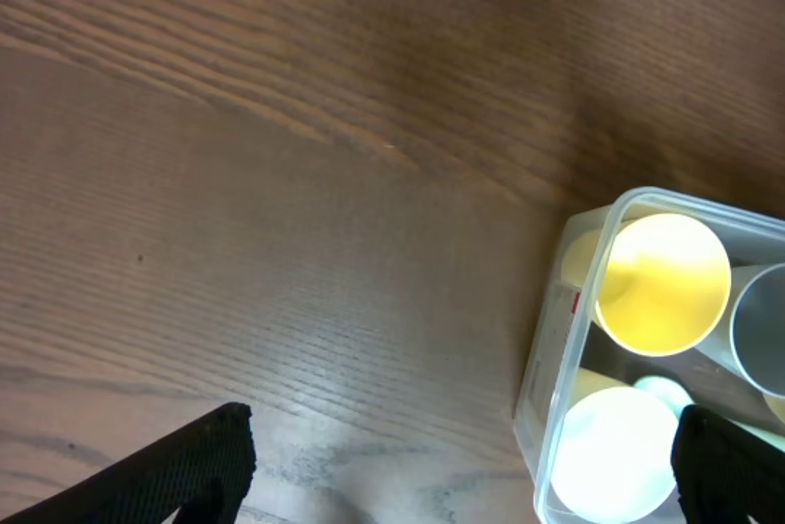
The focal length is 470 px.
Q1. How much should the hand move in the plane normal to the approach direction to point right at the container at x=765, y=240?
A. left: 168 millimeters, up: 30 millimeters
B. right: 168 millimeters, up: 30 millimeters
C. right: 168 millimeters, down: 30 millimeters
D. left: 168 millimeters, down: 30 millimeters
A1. C.

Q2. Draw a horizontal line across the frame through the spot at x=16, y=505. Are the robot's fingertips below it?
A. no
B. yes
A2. A.

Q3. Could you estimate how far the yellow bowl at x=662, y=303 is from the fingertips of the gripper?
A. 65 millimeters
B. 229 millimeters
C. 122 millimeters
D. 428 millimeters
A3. B.

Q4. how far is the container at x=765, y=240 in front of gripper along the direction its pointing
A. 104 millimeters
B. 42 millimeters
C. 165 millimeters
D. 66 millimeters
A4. C.

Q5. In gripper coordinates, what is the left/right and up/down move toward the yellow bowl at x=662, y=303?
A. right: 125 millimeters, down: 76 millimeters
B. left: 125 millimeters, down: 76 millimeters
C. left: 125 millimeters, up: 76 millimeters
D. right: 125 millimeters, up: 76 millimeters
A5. A.

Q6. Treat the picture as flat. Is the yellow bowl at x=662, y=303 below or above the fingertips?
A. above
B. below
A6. A.

